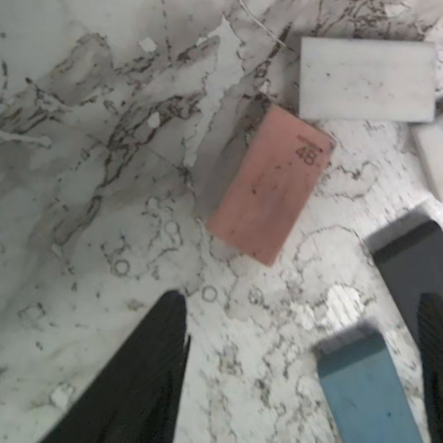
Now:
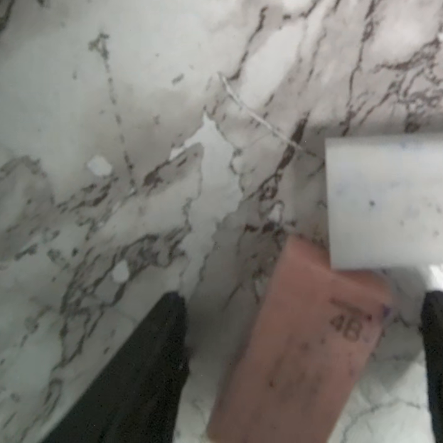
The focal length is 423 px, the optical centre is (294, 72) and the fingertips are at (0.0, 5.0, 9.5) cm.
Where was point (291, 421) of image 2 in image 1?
[265, 217]
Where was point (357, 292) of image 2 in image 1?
[315, 134]
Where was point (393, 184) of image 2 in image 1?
[341, 63]
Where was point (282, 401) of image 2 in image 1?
[260, 203]
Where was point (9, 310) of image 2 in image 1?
[70, 142]
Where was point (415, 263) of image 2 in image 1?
[353, 117]
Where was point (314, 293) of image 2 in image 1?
[287, 131]
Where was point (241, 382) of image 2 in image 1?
[233, 190]
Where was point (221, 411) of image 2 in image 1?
[217, 211]
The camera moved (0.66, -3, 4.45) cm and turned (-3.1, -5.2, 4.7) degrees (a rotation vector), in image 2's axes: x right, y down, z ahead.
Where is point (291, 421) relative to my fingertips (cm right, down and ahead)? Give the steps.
Match in image 1: (265, 217)
Lens distortion: small
Without the rotation = (265, 217) rotated by (3.1, 5.2, -4.7) degrees = (314, 192)
Shift in y = 192 - 421 = -229 px
Pixels from centre = 192 - 72 = 120 px
Depth = (focal length × move down - pixels from centre × move ahead) / shift = (423 × (-3) - 120 × 4.45) / (-229) = (-1269 - 534) / (-229) = -1803 / (-229) = 7.9 cm
Right of the camera ≈ -0.1 cm
Down from the camera ≈ 6.1 cm
From the fingertips = (right, down, depth) - fingertips = (-0.1, 6.1, 7.9) - (0.0, 5.0, 9.5) = (-0.1, 1.1, -1.6) cm
Between the fingers? yes
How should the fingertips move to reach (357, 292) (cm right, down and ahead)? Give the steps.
Match in image 1: (315, 134)
Lens distortion: small
Without the rotation = (315, 134) rotated by (3.1, 5.2, -4.7) degrees = (358, 108)
Shift in y = 108 - 292 = -184 px
Pixels from centre = 108 - 72 = 36 px
Depth = (focal length × move down - pixels from centre × move ahead) / shift = (423 × (-3) - 36 × 4.45) / (-184) = (-1269 - 160.2) / (-184) = -1429.2 / (-184) = 7.8 cm
Right of the camera ≈ 1.2 cm
Down from the camera ≈ 3.8 cm
From the fingertips = (right, down, depth) - fingertips = (1.2, 3.8, 7.8) - (0.0, 5.0, 9.5) = (1.2, -1.2, -1.7) cm
Between the fingers? no
